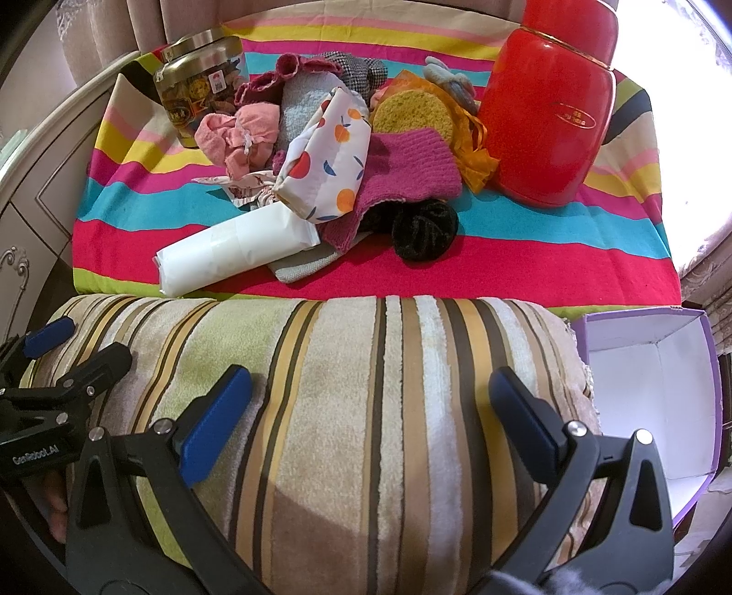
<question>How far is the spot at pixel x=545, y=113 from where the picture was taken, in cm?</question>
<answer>Roughly 16.0cm.</answer>
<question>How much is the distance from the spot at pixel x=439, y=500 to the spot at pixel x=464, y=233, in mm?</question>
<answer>Roughly 207mm.</answer>
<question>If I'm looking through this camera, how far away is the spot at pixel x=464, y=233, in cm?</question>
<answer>Roughly 23.3cm.</answer>
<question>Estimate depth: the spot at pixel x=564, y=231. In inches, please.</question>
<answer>Roughly 9.2in.</answer>
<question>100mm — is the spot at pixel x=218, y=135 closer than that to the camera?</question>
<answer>Nope.</answer>
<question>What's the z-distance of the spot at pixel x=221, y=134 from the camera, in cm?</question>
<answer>Roughly 21.0cm.</answer>
